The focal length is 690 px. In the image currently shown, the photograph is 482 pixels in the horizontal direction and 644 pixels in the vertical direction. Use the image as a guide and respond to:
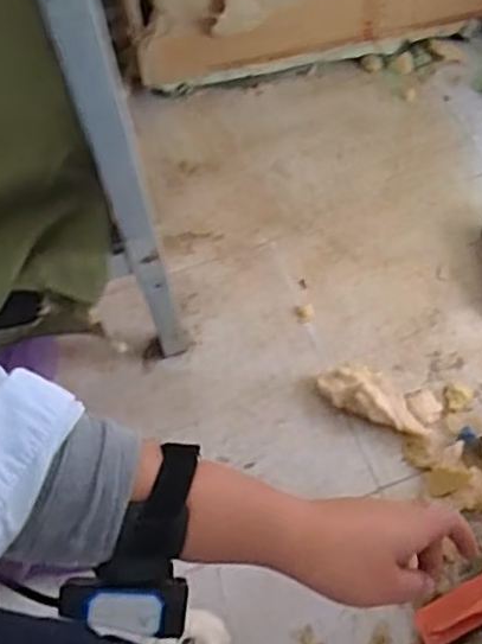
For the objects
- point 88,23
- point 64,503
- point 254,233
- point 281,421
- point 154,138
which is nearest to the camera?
point 64,503

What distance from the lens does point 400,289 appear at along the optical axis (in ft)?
4.611

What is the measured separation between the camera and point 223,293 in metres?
1.417

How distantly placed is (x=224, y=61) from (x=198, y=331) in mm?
634

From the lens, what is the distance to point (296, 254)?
1466 mm

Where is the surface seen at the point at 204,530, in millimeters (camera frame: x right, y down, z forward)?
(-19, 114, 396)

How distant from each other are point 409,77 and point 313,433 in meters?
0.943

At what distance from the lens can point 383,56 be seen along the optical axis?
1631 millimetres

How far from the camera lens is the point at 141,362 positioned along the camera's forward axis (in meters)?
1.370

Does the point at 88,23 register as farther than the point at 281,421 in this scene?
No

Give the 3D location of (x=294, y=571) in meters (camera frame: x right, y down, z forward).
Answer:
(0.032, 0.142, 0.410)

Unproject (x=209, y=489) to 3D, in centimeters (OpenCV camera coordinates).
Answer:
(-1.6, 9.2, 39.8)

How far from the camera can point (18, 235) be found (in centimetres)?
105.8

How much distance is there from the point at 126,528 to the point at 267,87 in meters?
1.427

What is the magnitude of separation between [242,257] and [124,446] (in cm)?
110.9

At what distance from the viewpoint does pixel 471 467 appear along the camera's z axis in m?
1.243

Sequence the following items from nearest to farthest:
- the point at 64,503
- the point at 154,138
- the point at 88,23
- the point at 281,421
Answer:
the point at 64,503, the point at 88,23, the point at 281,421, the point at 154,138

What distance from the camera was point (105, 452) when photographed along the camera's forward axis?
0.380 m

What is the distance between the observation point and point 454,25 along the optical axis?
5.352 feet

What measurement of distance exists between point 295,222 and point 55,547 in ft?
3.901

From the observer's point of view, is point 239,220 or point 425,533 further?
point 239,220

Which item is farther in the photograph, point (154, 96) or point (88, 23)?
point (154, 96)

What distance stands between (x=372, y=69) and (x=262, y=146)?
37.3 centimetres
